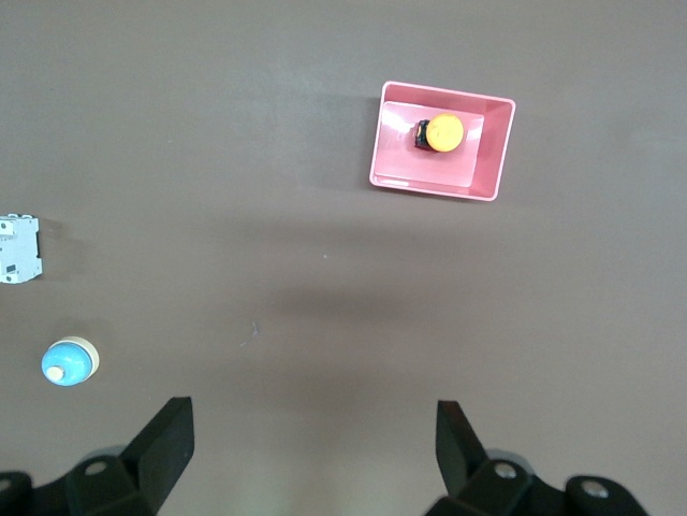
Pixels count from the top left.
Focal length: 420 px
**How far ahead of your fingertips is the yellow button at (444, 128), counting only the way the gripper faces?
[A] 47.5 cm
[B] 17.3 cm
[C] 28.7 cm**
C

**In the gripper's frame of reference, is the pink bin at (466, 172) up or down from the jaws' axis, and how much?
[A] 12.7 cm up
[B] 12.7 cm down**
A

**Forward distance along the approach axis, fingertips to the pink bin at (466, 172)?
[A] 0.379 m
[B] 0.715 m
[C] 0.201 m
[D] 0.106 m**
A

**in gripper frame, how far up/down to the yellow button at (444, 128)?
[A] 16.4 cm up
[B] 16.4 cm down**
A

